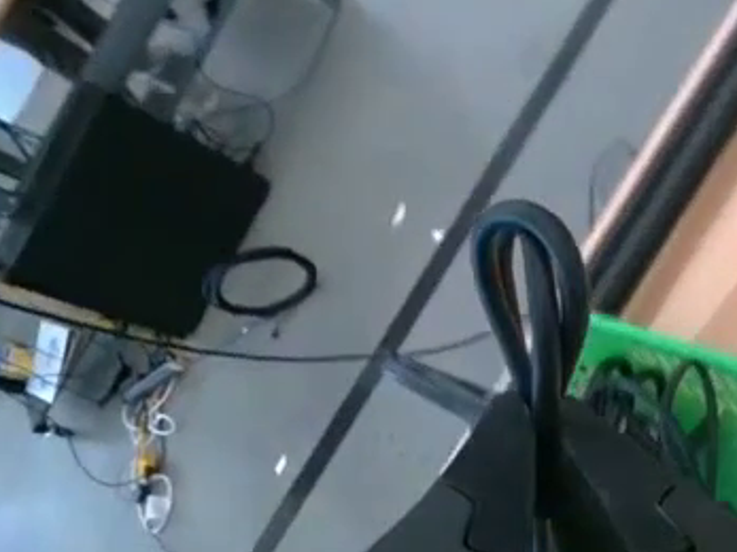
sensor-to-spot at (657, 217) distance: 0.30 m
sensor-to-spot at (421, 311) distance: 1.66 m
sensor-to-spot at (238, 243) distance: 2.37 m
